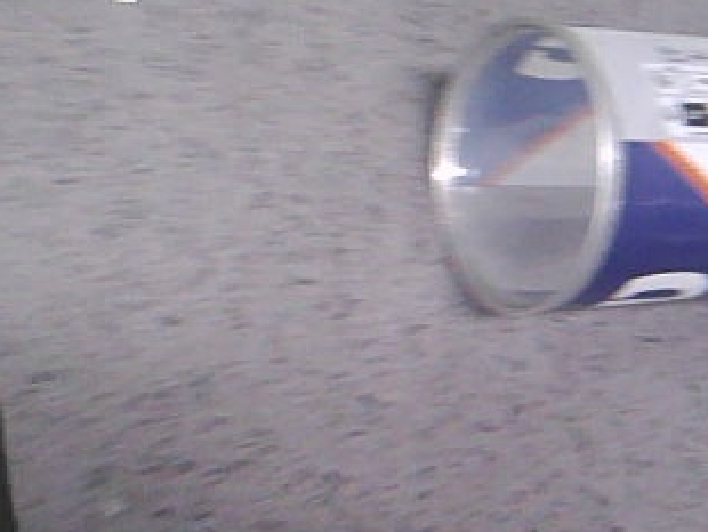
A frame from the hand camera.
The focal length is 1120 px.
What is the depth value of pixel <585, 428>?
Options: 192 millimeters | 304 millimeters | 121 millimeters
Answer: 304 millimeters
How far back from the lens is pixel <288, 277>?
Options: 285 millimeters | 481 millimeters
Answer: 285 millimeters
Find the depth of pixel <451, 393>.
Options: 80 millimeters | 152 millimeters | 291 millimeters | 557 millimeters
Answer: 291 millimeters
140 millimeters — is pixel <183, 23> closer than that to the camera?
Options: No | Yes
Answer: No
